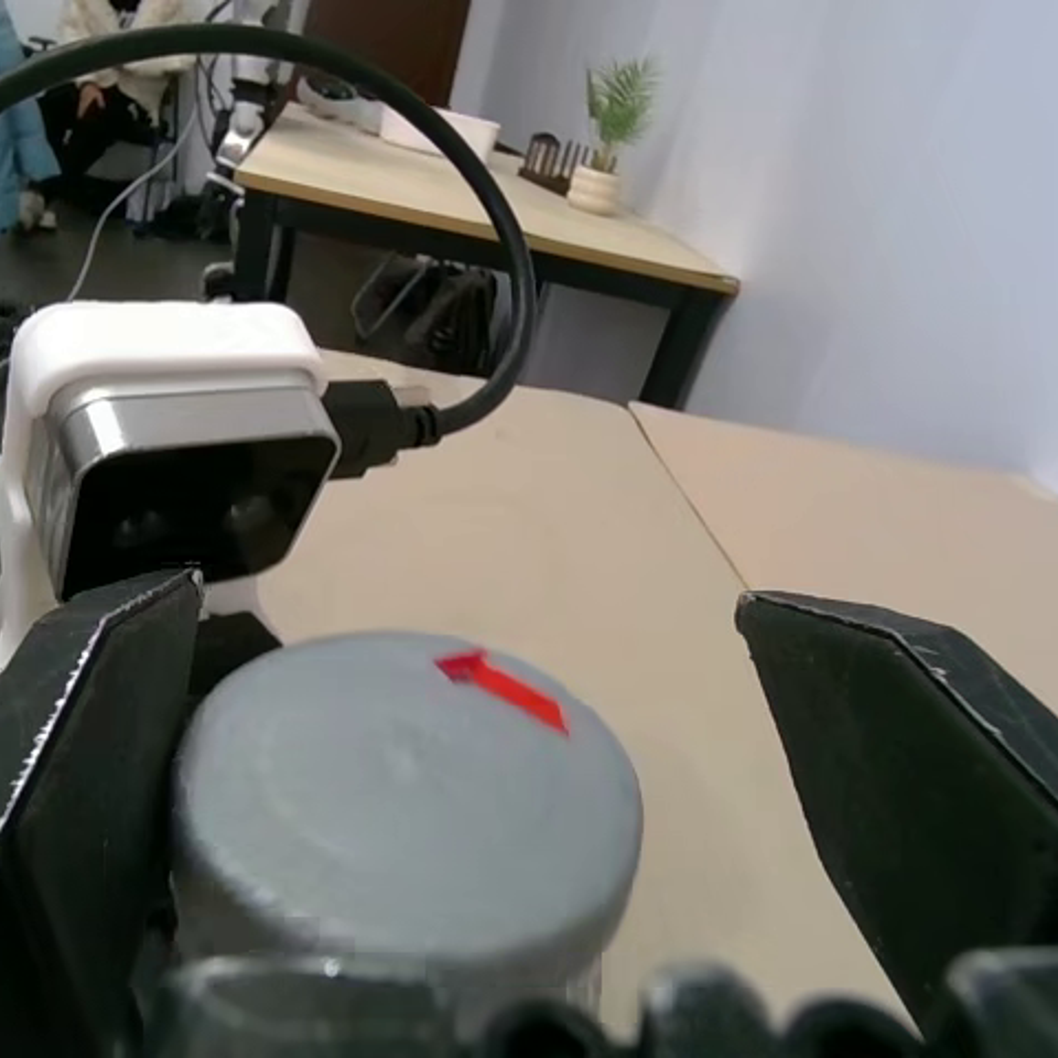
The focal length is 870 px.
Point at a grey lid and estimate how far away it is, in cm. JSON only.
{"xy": [373, 805], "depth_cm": 7.9}
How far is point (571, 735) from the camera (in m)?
0.095
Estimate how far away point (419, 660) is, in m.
0.100
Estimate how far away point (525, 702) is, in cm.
9.8
